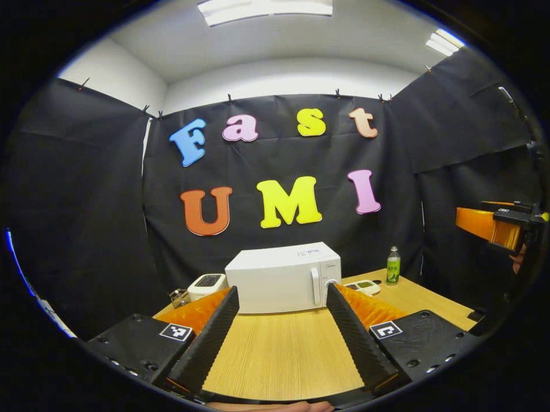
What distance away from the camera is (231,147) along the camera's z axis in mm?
1015

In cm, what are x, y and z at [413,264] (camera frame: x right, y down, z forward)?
(89.9, 42.9, 88.2)

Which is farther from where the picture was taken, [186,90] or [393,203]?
[186,90]

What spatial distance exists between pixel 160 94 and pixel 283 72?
3.740ft

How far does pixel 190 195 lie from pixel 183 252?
36.4 cm

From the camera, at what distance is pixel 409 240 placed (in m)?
0.889

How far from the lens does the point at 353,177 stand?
957 millimetres

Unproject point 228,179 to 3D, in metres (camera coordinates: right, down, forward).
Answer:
(-0.258, -0.165, 0.992)

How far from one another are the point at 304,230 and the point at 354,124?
2.756ft

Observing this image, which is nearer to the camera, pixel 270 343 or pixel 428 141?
pixel 270 343

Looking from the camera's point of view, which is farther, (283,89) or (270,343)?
(283,89)

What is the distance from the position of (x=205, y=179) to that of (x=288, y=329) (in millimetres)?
921

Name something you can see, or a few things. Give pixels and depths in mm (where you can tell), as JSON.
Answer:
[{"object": "white microwave oven", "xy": [283, 277], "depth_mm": 553}, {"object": "wooden table", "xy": [286, 355]}, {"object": "green bottle", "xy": [393, 266], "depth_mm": 601}, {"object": "upright handle", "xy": [315, 286], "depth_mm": 538}]

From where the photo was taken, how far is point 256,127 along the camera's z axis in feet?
3.382

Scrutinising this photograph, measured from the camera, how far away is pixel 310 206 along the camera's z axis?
0.966 metres

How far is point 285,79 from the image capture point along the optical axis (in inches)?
44.25

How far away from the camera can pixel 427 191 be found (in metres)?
0.836

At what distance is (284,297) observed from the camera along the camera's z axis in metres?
0.555
